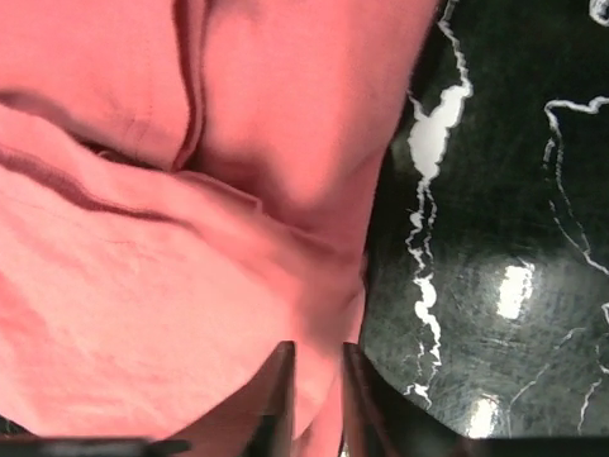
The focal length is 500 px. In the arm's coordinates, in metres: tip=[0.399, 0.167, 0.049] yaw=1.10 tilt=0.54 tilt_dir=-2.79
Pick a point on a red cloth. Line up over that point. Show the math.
Red cloth: at (99, 296)
Spot straight below the gripper: (345, 314)
Gap right in the picture ~ -0.109 m
Gap up in the picture ~ -0.014 m (measured in the arm's xy plane; from this camera angle, the point appears above the landing spot)
Picture right, in the arm's axes = (cos(yaw), sin(yaw)) = (cos(1.10), sin(1.10)) = (0.454, 0.891)
Picture up, in the arm's axes = (-sin(yaw), cos(yaw)) = (-0.891, 0.454)
Move = gap right * picture right + gap up * picture up = -0.109 * (0.454, 0.891) + (-0.014) * (-0.891, 0.454) = (-0.037, -0.103) m
New position = tip + move = (0.399, 0.167) + (-0.037, -0.103) = (0.362, 0.064) m
Distance to move = sqrt((-0.037)**2 + (-0.103)**2) = 0.109 m
Lined up already (within 0.02 m)? 0.109 >= 0.02, so no
